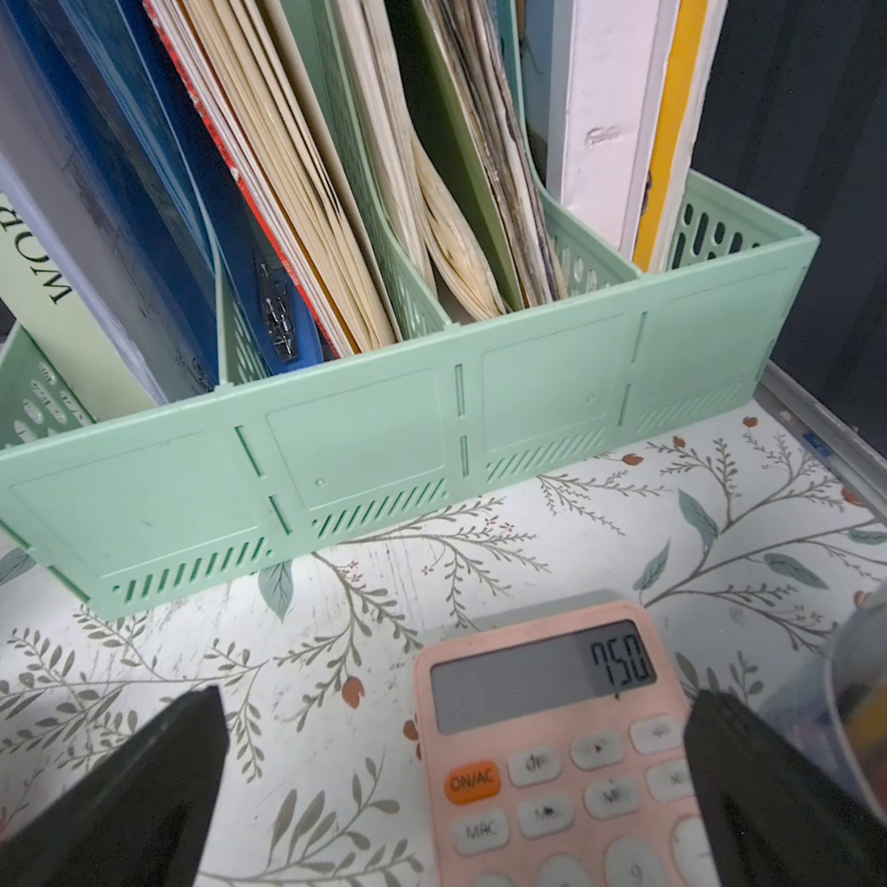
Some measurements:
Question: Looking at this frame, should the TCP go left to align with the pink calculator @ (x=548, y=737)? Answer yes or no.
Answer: No.

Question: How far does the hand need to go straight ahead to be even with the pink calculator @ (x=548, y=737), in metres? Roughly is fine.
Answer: 0.04 metres.

